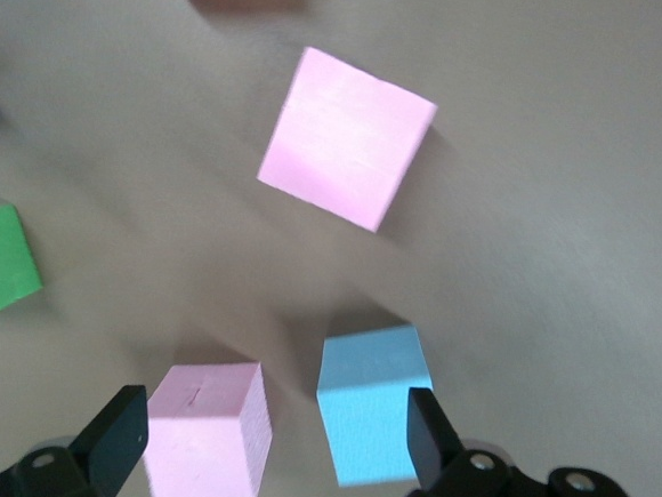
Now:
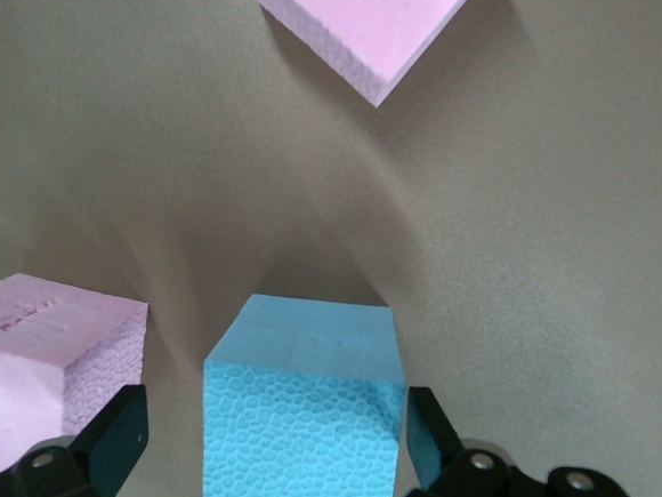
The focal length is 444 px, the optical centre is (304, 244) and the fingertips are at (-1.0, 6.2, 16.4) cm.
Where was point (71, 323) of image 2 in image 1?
[225, 390]
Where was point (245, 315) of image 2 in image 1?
[327, 357]
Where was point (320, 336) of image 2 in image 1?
[375, 359]
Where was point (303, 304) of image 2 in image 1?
[358, 339]
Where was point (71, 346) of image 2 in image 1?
[234, 404]
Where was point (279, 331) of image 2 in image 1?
[350, 363]
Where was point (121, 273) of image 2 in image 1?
[235, 348]
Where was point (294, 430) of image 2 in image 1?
[377, 420]
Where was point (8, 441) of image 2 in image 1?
[217, 467]
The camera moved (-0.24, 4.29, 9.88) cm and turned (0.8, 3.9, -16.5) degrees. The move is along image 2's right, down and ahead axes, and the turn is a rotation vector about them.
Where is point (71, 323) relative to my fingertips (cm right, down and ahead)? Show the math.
Match in image 1: (225, 390)
Lens distortion: small
Without the rotation = (225, 390) rotated by (-0.8, -3.9, 16.5) degrees = (153, 366)
Disparity in x = 153 - 71 = 82 px
Pixels from centre = 153 - 304 = -151 px
Depth = (focal length × move right - pixels from centre × move ahead) / disparity = (444 × (-0.24) - (-151) × 9.88) / 82 = (-106.56 - (-1491.88)) / 82 = 1385.32 / 82 = 16.9 cm
Right of the camera = (x - centre x) × depth / focal length = (71 - 304) × 16.9 / 444 = -8.9 cm
Down from the camera = (y - centre y) × depth / focal length = (323 - 244) × 16.9 / 444 = 3.0 cm
From the fingertips = (right, down, depth) - fingertips = (-8.9, 3.0, 16.9) - (-1.0, 6.2, 16.4) = (-7.9, -3.2, 0.5) cm
Between the fingers? no
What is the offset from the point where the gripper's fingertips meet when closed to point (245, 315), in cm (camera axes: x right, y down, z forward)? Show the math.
Match in image 1: (327, 357)
Lens distortion: small
Without the rotation = (327, 357) rotated by (-0.8, -3.9, 16.5) degrees = (263, 361)
Disparity in y = 361 - 315 = 46 px
Pixels from centre = 361 - 244 = 117 px
Depth = (focal length × move down - pixels from centre × move ahead) / disparity = (444 × 4.29 - 117 × 9.88) / 46 = (1904.76 - 1155.96) / 46 = 748.8 / 46 = 16.3 cm
Right of the camera = (x - centre x) × depth / focal length = (245 - 304) × 16.3 / 444 = -2.2 cm
Down from the camera = (y - centre y) × depth / focal length = (315 - 244) × 16.3 / 444 = 2.6 cm
From the fingertips = (right, down, depth) - fingertips = (-2.2, 2.6, 16.3) - (-1.0, 6.2, 16.4) = (-1.2, -3.6, -0.1) cm
Between the fingers? no
